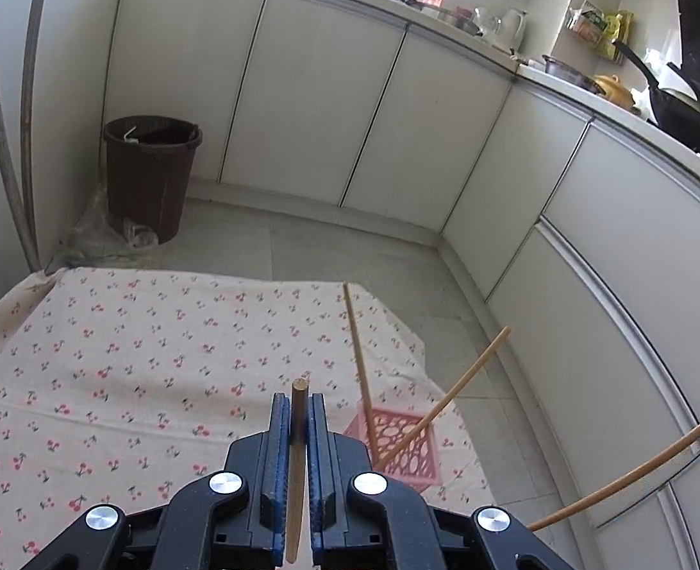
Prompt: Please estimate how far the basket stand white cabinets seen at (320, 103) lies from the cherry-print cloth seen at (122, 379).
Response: That's roughly 37.3 inches.

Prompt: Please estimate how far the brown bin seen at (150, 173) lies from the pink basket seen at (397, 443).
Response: That's roughly 31.1 inches.

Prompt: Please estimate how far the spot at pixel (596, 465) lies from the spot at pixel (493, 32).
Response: That's roughly 58.9 inches.

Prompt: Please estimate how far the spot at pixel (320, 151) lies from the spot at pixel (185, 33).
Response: That's roughly 21.1 inches.

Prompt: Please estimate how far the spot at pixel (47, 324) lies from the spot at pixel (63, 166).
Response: That's roughly 22.4 inches.

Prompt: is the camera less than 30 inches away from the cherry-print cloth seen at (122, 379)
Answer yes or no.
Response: yes

